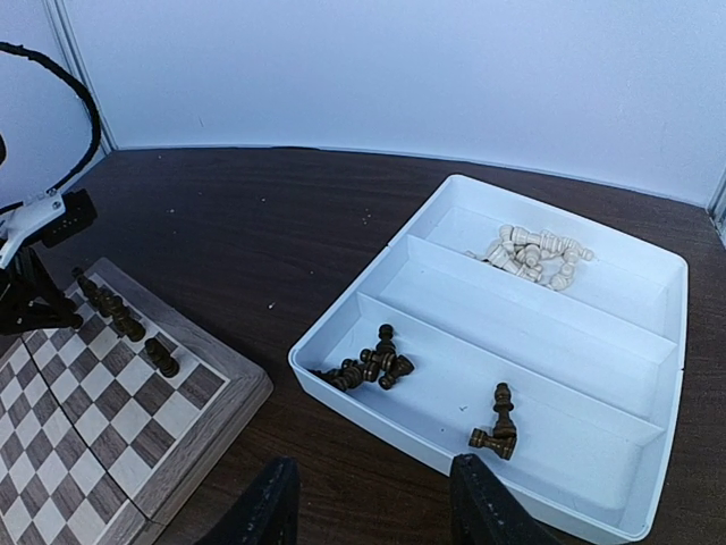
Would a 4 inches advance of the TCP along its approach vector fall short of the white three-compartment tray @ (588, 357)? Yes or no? yes
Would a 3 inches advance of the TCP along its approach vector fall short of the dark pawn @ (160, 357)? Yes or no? yes
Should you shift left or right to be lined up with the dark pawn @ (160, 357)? left
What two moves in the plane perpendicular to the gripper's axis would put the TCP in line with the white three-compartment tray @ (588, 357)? 7.0 inches to the right; 3.5 inches down
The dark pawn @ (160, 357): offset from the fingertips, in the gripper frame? 6.3 inches to the left; 3.0 inches down; 5.7 inches forward
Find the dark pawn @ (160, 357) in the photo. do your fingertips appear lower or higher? lower
